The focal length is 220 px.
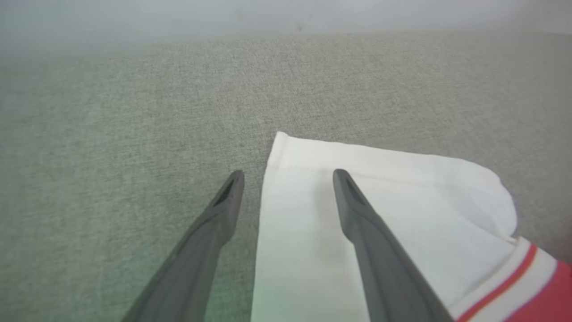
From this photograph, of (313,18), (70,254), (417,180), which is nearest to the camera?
(70,254)

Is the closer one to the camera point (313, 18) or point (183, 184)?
point (183, 184)

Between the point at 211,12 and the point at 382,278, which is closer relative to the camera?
the point at 382,278

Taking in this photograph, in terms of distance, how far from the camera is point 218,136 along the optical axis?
0.116 metres

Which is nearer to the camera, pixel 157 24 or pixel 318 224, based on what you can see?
pixel 318 224

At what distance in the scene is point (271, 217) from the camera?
105 mm

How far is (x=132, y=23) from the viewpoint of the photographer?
247 mm

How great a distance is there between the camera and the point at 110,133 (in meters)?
0.108

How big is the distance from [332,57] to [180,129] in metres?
0.120

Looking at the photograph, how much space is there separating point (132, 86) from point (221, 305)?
0.127 m

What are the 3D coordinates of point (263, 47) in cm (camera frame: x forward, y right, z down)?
(15.7, -1.6, -8.9)

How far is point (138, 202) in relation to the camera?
9.6 centimetres

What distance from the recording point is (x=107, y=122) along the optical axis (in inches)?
4.37

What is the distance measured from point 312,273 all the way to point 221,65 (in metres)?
0.136

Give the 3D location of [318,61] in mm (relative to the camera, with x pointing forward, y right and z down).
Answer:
(158, 24, -79)

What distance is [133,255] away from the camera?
0.088 metres

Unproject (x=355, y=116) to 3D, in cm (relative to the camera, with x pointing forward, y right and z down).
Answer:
(13.7, 4.5, -3.3)

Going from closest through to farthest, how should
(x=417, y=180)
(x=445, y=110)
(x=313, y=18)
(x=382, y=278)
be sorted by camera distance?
(x=382, y=278), (x=417, y=180), (x=445, y=110), (x=313, y=18)

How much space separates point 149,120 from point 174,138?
0.75 inches

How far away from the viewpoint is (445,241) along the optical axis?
10.9cm

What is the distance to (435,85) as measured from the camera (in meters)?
0.164

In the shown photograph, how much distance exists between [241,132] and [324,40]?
112 millimetres

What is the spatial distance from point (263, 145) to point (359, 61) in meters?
0.108
